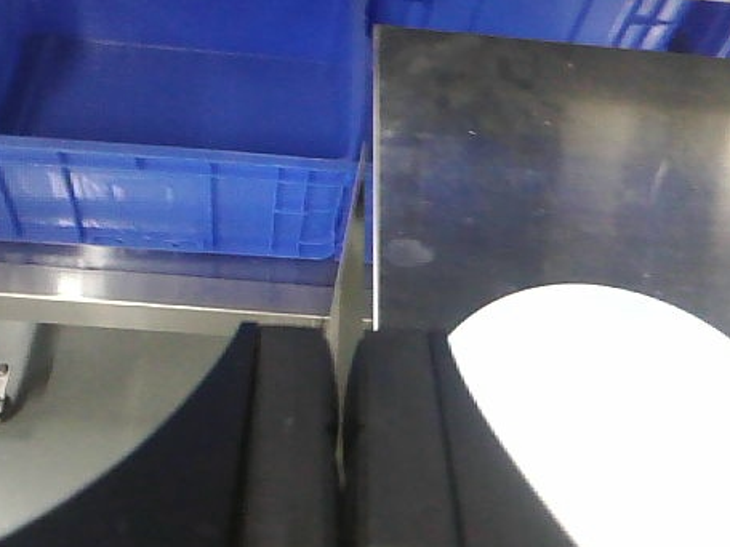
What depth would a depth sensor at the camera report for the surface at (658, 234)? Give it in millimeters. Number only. 418
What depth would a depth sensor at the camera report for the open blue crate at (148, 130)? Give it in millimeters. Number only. 901
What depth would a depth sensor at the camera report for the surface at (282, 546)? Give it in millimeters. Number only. 80
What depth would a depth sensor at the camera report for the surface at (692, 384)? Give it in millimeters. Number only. 373
